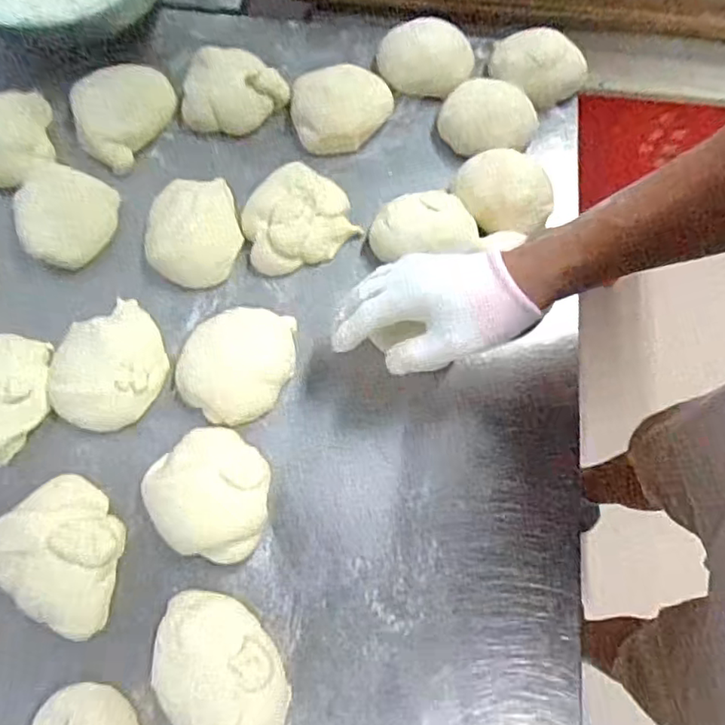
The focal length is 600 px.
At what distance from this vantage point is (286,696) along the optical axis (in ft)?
1.558

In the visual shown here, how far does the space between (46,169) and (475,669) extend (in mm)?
629

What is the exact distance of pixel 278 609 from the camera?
50.1 centimetres

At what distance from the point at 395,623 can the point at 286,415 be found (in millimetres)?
202

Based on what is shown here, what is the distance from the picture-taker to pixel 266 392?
557mm

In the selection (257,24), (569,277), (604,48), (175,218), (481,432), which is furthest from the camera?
(604,48)

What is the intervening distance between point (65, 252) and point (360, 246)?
30.3 centimetres

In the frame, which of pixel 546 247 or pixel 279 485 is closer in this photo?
pixel 546 247

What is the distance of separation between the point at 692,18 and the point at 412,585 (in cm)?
79.3

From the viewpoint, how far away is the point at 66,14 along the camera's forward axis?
65.5 cm

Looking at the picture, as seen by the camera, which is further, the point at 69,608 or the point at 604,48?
the point at 604,48

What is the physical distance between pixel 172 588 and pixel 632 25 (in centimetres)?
87.9

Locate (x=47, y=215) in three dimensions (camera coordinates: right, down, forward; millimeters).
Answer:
(-318, -149, 606)

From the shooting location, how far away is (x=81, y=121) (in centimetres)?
65.8

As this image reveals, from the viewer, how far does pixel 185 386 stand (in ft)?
1.806

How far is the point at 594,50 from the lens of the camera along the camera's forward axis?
0.844 metres

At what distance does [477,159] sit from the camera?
607mm

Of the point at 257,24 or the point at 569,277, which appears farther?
the point at 257,24

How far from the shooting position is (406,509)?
52.7 cm

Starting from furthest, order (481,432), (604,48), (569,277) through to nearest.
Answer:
(604,48) > (481,432) > (569,277)

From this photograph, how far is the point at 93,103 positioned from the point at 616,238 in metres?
0.562

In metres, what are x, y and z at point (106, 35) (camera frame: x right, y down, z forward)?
(-0.287, -0.368, 0.673)

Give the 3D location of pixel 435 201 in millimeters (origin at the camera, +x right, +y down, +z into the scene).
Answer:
(72, -158, 589)
